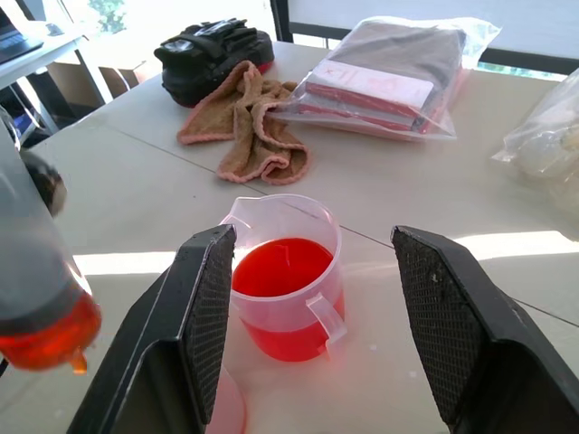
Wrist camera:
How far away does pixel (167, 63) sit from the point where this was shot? 610 mm.
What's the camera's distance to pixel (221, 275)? 82 mm.
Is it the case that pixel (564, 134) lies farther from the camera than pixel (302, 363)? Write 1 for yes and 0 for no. 1
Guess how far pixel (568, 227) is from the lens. 337 mm.
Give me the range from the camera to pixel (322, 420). 256 mm.
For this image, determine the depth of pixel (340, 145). 485 mm.
